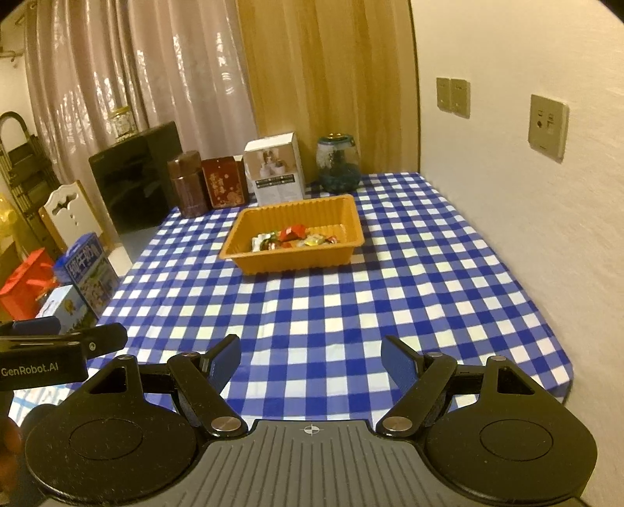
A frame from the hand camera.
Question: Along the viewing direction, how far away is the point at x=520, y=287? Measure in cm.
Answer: Maybe 43.7 centimetres.

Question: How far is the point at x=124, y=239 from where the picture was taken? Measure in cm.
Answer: It's roughly 110.3 centimetres from the lens.

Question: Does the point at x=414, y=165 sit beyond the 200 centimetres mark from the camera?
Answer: No

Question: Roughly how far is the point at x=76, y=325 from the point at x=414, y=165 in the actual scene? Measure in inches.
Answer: It comes to 51.7 inches.

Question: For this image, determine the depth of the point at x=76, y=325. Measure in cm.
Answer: Around 77.8 centimetres.

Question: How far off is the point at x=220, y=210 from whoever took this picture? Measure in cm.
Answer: About 86.5 centimetres from the camera.

